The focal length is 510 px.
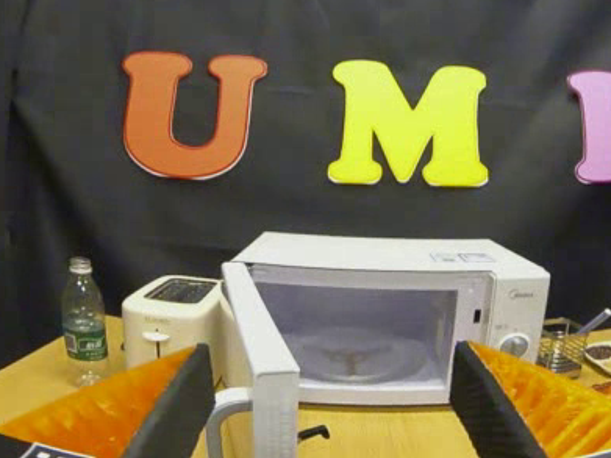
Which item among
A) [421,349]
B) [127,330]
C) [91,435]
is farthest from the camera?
[421,349]

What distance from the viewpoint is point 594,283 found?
0.989m

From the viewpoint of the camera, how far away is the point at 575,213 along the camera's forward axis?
976 mm

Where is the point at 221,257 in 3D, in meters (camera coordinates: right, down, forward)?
(-0.171, 0.068, 1.006)

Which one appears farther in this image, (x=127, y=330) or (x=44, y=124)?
(x=44, y=124)

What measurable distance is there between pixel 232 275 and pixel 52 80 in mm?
714

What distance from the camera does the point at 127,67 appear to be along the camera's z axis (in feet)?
3.143

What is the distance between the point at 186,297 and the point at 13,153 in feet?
1.924

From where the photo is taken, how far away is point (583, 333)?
678 mm

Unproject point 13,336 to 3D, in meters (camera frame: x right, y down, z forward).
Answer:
(-0.653, 0.308, 0.969)

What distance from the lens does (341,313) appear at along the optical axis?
2.374ft

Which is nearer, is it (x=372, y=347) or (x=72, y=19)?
(x=372, y=347)

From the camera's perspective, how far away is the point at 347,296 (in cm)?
71.7

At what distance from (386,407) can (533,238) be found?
56.1cm

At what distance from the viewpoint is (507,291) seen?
0.566 metres

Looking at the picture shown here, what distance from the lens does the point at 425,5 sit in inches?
37.81

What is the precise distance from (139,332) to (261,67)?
65.3cm

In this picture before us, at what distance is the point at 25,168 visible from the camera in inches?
37.50

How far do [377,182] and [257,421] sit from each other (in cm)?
76.9

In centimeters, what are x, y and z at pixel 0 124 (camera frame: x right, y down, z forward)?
(-64.5, -21.2, 88.7)

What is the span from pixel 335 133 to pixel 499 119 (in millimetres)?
357

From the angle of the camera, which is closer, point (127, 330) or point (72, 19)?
point (127, 330)

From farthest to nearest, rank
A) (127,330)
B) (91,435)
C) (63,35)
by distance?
(63,35), (127,330), (91,435)
